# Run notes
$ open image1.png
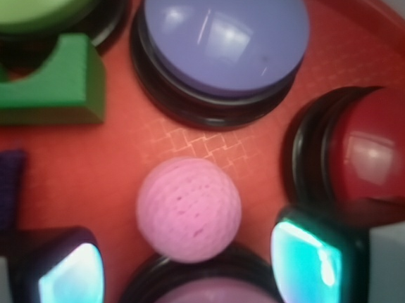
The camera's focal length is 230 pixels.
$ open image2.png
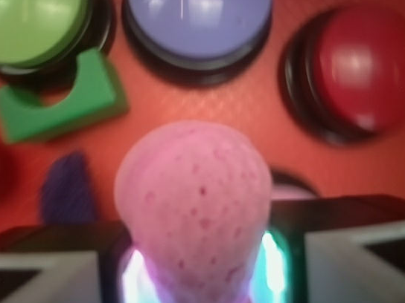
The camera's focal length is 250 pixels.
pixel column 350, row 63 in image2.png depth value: 4.8 inches
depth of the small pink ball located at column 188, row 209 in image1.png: 3.2 inches
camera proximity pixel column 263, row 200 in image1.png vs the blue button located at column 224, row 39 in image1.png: The blue button located at column 224, row 39 in image1.png
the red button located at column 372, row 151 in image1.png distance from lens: 3.9 inches
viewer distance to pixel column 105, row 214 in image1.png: 4.1 inches
